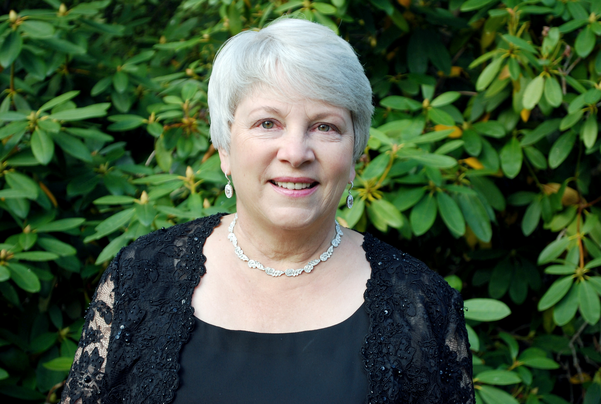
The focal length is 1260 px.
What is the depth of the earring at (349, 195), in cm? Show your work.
Endpoints: (350, 181), (350, 208)
Real span ≈ 3.1 cm
Apparent span = 208 - 181 = 27 px
Depth = focal length * real span / apparent span = 1260 * 3.1 / 27 = 144.7 cm
